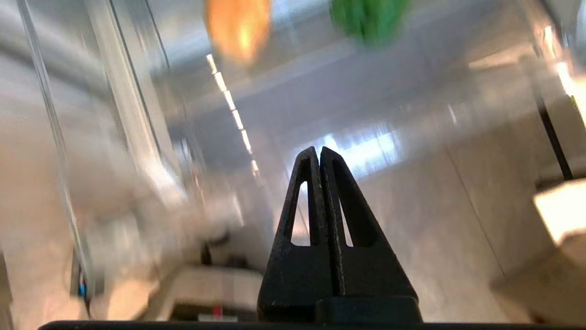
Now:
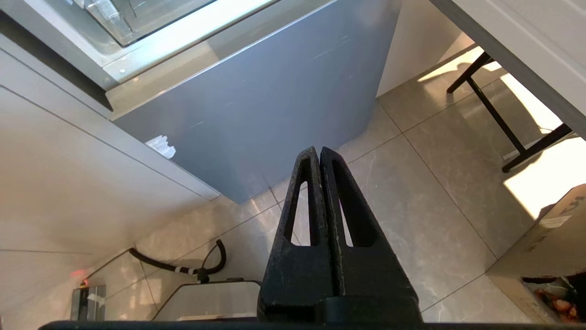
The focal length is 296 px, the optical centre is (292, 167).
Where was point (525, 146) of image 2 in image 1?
[569, 163]
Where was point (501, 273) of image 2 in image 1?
[506, 295]
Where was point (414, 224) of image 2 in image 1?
[429, 229]
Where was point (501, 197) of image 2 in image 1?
[527, 214]
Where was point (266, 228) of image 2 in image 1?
[274, 209]
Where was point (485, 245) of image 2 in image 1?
[497, 261]
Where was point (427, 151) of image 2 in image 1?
[459, 153]
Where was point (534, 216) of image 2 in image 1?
[556, 240]
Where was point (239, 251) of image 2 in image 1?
[243, 229]
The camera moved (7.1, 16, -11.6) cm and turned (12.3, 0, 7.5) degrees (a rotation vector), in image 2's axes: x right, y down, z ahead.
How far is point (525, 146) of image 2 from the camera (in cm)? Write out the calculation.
Match in image 1: (569, 163)
Lens distortion: too large to triangulate
Estimated depth ≈ 113.6 cm
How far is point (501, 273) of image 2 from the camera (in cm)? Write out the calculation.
Match in image 1: (506, 295)
Lens distortion: small
With the camera's turn undone = (506, 295) rotated by (-12.3, 0, -7.5) degrees = (552, 345)
Shift in y = 345 − 273 = 72 px
Pixels from centre = 345 − 167 = 178 px
Depth = (focal length × move down − pixels from centre × move ahead) / shift = (296 × 16 − 178 × (-11.6)) / 72 = (4736 − (-2064.8)) / 72 = 6800.8 / 72 = 94.5 cm
